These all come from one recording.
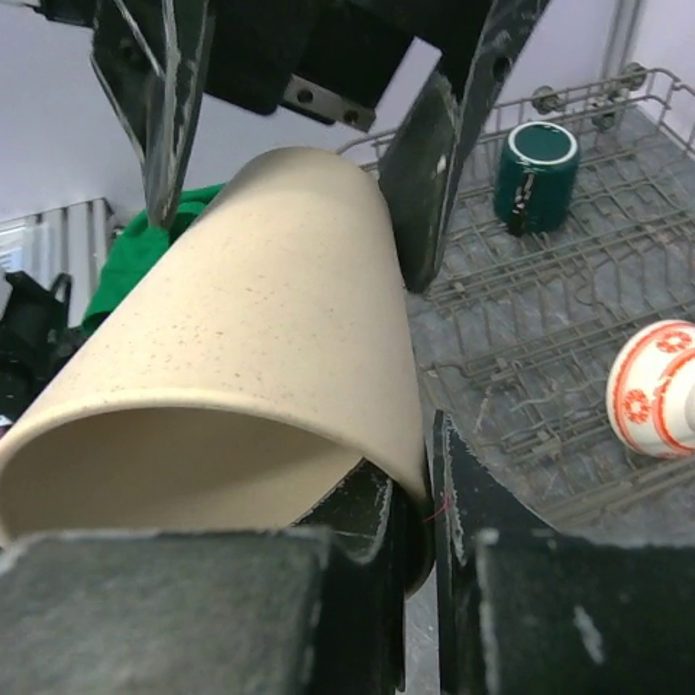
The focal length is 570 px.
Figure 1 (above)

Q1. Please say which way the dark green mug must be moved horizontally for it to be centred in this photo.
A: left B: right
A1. A: left

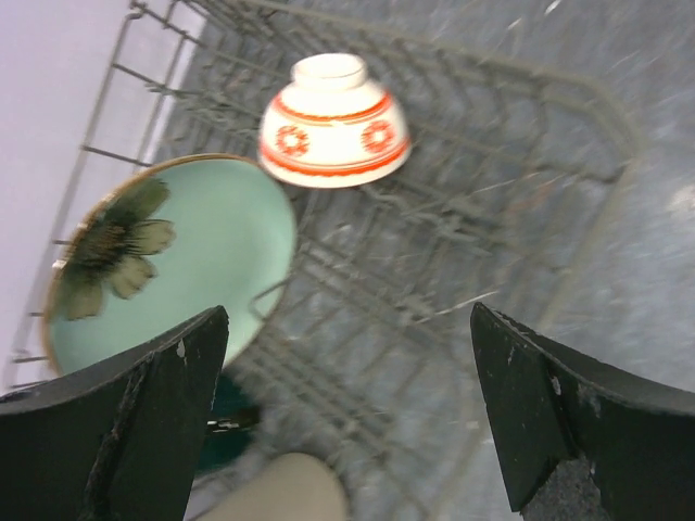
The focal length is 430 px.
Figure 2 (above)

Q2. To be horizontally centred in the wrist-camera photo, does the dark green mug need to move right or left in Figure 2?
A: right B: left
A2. A: right

